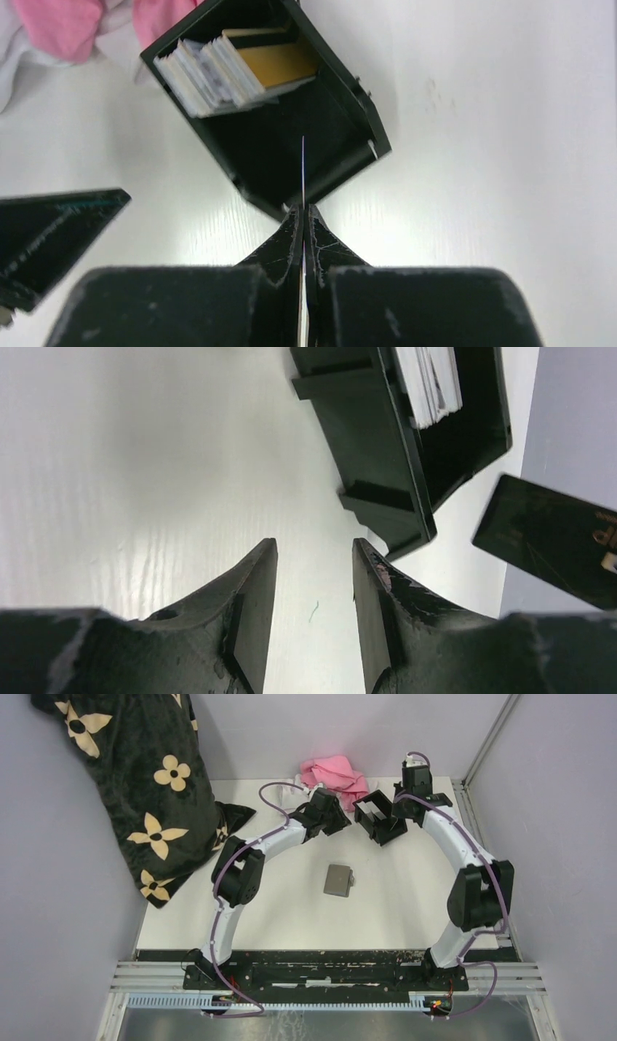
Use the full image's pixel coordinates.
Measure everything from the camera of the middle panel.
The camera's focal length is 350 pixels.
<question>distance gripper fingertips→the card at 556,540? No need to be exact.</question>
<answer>roughly 0.15 meters</answer>
